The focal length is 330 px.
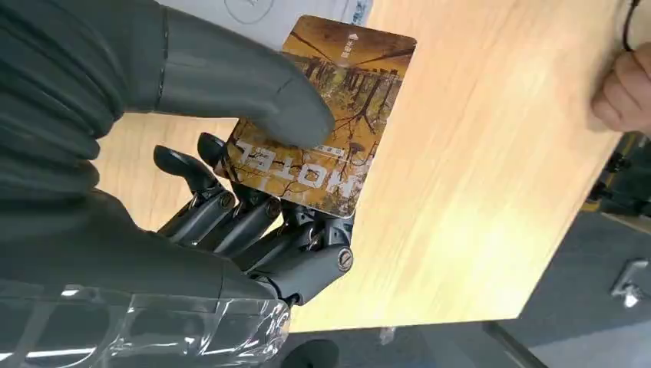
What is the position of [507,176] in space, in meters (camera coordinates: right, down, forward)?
(0.193, -0.011, 0.353)

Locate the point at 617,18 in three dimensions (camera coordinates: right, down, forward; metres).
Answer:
(0.296, -0.172, 0.334)

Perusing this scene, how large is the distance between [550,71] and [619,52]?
0.360 ft

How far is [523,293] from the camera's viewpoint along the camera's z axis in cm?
46.5

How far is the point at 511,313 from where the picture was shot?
47.5 cm

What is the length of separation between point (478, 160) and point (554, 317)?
8.816 feet

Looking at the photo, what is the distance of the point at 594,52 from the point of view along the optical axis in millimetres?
339

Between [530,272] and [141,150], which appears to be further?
[530,272]

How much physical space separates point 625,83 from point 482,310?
305 mm

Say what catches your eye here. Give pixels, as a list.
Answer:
- brown tree-patterned card [338,115]

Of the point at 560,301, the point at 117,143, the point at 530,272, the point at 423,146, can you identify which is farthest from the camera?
the point at 560,301

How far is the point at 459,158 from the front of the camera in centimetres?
31.3

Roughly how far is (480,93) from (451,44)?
0.189 ft

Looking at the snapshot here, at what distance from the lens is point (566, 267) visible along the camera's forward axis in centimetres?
213.9

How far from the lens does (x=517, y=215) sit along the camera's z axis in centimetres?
38.8

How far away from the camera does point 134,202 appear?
0.695 feet

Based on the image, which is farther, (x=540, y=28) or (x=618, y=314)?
(x=618, y=314)

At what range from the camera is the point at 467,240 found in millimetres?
366
